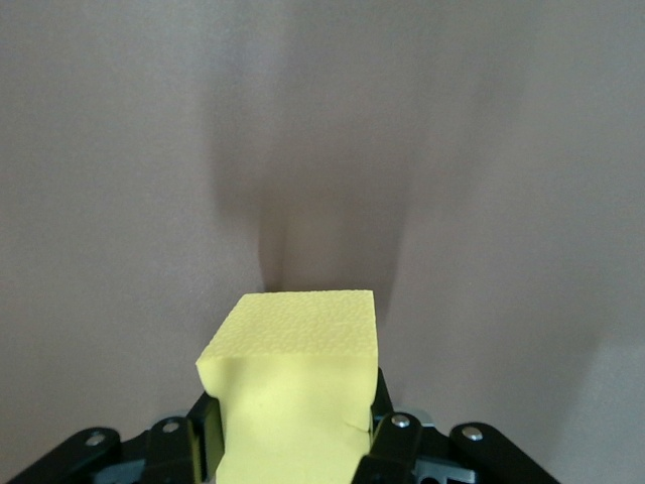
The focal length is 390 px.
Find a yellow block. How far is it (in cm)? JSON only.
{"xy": [289, 363], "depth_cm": 11.9}
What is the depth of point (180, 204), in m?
0.19
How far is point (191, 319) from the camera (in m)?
0.21
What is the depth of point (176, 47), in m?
0.16
